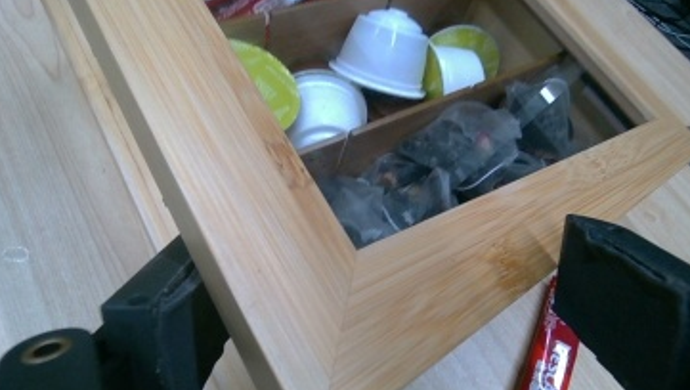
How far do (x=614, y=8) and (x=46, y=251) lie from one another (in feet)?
1.579

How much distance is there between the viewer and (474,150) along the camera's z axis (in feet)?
0.591

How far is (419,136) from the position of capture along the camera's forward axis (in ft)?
0.609

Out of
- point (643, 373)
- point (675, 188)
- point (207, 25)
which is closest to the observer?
point (643, 373)

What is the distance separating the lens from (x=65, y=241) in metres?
0.196

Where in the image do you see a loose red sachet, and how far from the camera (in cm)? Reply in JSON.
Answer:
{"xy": [543, 371], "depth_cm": 20.2}

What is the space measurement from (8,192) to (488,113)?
0.227 meters

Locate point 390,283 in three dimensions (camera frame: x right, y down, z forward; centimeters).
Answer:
(0.9, 1.8, 8.3)

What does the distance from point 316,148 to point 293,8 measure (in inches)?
3.01

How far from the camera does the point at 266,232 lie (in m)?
0.079

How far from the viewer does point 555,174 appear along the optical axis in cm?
13.7

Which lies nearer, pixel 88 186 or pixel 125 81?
pixel 125 81

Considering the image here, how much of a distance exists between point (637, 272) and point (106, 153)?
0.233 metres

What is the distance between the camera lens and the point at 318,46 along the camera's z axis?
0.217 meters

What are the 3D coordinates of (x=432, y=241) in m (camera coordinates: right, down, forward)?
(0.020, 0.011, 0.092)

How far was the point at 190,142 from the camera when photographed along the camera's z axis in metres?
0.083

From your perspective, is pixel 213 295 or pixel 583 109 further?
pixel 583 109

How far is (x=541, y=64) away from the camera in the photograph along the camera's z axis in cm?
20.7
